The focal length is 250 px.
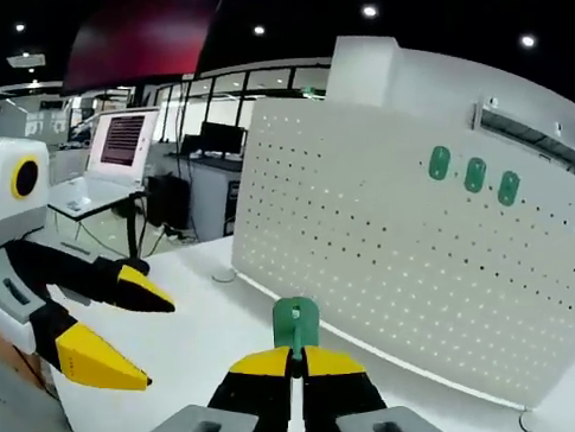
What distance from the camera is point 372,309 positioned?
1.175 feet

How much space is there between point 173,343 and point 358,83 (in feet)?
9.210

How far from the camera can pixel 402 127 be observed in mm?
302

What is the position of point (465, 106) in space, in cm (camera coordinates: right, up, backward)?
(182.9, 118.4, -194.8)

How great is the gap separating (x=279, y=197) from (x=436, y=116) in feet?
8.344

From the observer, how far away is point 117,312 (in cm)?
33.0

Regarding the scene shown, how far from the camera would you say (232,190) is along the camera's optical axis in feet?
7.271

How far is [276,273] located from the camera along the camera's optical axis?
468mm

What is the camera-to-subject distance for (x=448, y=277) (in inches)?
11.21

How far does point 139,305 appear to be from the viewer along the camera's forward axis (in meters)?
0.150

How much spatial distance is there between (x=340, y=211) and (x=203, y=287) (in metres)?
0.303

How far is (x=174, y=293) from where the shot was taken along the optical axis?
427 mm

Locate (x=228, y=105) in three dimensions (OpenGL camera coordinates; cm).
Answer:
(-120.2, 224.4, -462.0)

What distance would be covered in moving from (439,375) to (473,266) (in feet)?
0.645

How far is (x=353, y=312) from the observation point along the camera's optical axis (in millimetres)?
379

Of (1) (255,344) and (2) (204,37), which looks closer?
(1) (255,344)

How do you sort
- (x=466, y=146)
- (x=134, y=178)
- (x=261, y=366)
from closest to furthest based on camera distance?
(x=261, y=366), (x=466, y=146), (x=134, y=178)

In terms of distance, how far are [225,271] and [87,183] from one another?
570mm

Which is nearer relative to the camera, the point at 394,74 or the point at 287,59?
the point at 394,74

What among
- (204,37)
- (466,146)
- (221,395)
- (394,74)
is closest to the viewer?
(221,395)

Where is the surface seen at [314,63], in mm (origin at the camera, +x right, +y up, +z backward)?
(402, 2404, -3405)

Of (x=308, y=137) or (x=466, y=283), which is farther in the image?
(x=308, y=137)

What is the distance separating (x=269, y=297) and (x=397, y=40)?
3097 mm
